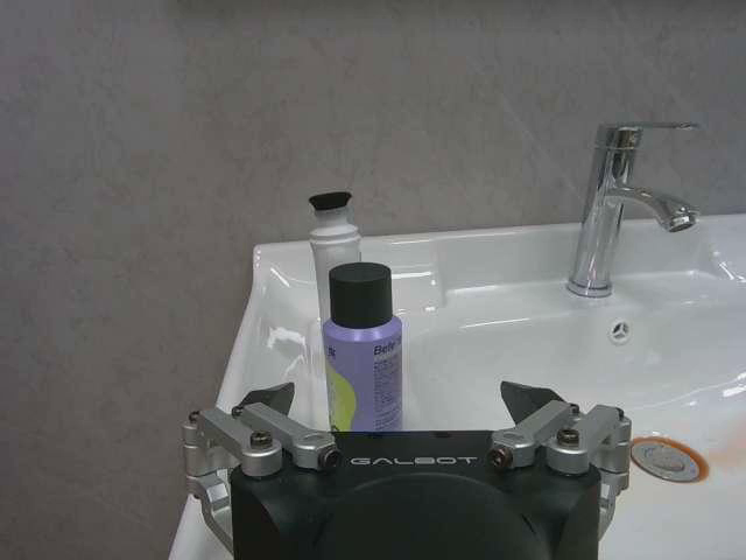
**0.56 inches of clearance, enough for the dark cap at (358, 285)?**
No

